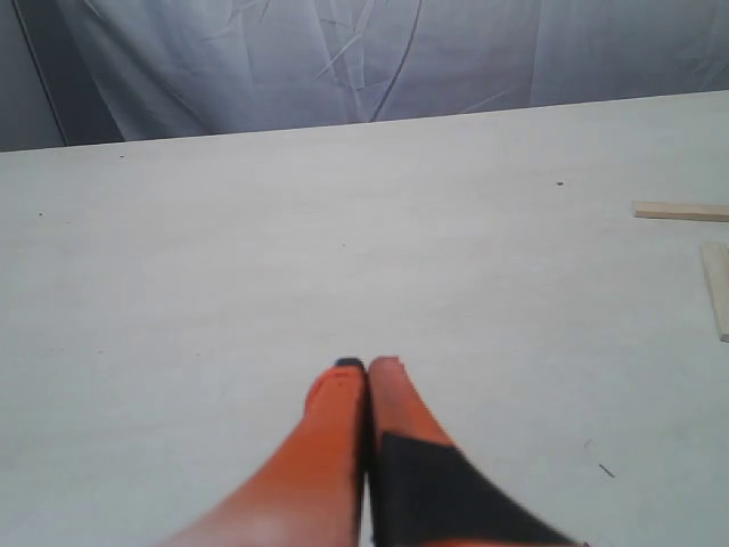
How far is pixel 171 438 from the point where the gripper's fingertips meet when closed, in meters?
0.233

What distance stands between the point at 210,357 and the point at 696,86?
82.9 cm

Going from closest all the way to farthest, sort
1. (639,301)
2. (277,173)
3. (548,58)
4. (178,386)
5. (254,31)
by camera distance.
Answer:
1. (178,386)
2. (639,301)
3. (277,173)
4. (254,31)
5. (548,58)

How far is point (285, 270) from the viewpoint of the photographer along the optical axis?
1.426 ft

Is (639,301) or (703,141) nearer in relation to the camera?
(639,301)

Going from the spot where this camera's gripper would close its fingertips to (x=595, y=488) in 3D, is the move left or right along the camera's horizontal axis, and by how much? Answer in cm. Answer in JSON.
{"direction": "right", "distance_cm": 11.5}

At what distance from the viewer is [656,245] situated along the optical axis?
45.2cm

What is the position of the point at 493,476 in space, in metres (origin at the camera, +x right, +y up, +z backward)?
(0.067, -0.117, -0.289)

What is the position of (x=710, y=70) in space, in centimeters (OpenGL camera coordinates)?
(51.0, 26.1, -83.2)

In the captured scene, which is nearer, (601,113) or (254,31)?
(601,113)

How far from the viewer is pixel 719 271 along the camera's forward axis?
0.421 metres

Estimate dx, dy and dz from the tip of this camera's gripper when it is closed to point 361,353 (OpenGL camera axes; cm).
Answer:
(-0.2, -3.6, -24.1)

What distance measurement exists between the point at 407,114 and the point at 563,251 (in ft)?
1.421

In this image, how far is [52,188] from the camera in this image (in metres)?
0.551

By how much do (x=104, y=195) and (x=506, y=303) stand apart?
385mm

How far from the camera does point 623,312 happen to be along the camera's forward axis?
388mm

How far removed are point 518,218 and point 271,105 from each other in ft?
1.451

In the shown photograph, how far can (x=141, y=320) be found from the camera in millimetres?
392

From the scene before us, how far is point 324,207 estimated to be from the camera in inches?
20.14

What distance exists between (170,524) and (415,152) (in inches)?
17.07

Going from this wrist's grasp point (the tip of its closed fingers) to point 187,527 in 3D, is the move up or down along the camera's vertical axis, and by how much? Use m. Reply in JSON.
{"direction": "down", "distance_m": 0.102}

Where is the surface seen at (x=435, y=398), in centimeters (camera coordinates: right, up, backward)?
(4.3, -8.8, -33.1)

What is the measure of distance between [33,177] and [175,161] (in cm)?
13.8

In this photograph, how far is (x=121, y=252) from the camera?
0.459 meters

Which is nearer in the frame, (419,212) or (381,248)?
(381,248)

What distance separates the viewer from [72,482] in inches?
11.50

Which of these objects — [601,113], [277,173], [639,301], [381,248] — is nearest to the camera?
[639,301]
